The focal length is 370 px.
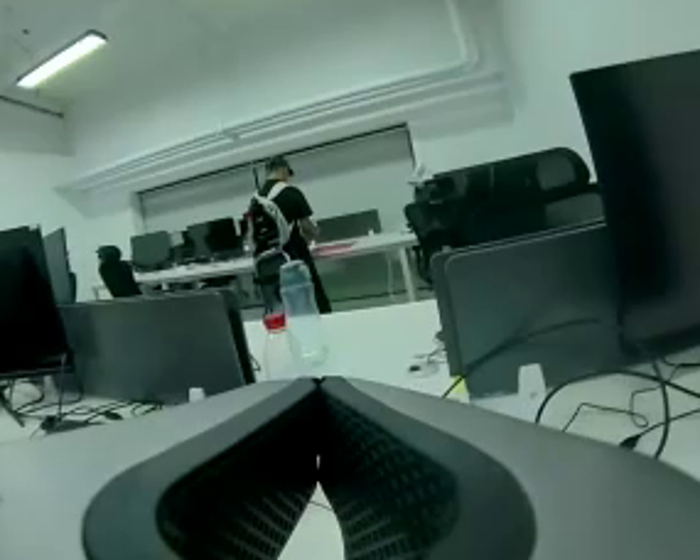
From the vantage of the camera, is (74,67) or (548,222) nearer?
(548,222)

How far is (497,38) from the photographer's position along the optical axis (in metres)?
2.906

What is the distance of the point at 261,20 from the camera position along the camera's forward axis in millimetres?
3218

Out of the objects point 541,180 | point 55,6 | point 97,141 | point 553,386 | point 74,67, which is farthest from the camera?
point 97,141

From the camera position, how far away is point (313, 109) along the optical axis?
3053mm

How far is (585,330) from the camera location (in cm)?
53.5

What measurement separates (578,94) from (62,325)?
1.066 m

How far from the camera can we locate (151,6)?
2.538 m

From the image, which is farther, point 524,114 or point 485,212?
point 524,114

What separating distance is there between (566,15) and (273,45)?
2811mm

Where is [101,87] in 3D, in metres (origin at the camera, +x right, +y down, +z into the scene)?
(-3.265, -2.407, 3.767)

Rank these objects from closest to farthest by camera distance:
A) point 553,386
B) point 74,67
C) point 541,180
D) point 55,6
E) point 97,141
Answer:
point 553,386 → point 541,180 → point 55,6 → point 74,67 → point 97,141

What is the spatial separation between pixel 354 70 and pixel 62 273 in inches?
127.54

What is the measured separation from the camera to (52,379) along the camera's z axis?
0.861 m

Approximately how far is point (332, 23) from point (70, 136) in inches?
157.89

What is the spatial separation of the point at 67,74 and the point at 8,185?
1538 mm

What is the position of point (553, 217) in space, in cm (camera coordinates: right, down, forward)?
(71.6, -19.5, 120.9)

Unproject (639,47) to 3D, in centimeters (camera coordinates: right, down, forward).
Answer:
(126.6, -90.4, 115.9)

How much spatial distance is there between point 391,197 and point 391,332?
2.930 meters

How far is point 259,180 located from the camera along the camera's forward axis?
3999 mm

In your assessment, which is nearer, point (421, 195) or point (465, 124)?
point (421, 195)

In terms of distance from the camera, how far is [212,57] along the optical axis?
3.424 meters

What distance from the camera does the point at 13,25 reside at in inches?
84.52
